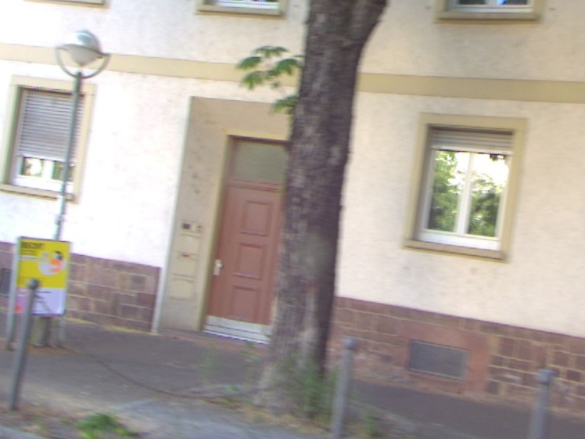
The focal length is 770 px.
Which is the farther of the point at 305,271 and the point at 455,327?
the point at 455,327

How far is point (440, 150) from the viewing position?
10.4 m

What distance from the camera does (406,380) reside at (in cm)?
1002

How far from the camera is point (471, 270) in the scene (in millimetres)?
9862

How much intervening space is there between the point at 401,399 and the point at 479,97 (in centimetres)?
396

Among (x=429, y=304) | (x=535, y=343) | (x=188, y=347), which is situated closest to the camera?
(x=535, y=343)

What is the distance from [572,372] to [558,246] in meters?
1.53

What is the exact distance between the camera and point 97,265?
1230 cm

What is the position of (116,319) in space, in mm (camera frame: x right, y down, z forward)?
(-2607, 1465, 12068)

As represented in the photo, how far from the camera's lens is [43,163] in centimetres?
1334

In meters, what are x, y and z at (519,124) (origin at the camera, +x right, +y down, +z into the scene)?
(2.94, -1.20, 9.77)

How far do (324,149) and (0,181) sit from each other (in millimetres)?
7804

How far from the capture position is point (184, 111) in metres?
12.1

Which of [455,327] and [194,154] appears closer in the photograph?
[455,327]

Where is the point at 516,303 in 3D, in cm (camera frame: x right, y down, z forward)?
(285, 102, 952)

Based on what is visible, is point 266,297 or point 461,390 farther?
point 266,297

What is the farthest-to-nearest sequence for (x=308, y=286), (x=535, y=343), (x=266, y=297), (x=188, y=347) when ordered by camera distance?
(x=266, y=297) > (x=188, y=347) > (x=535, y=343) > (x=308, y=286)

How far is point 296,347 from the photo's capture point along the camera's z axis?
6.96m

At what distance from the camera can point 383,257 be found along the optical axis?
10509 millimetres

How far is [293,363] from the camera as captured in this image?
6973 mm

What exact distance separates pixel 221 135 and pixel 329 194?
5661 millimetres

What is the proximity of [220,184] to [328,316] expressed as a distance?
18.6ft

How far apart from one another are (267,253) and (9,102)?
4754mm
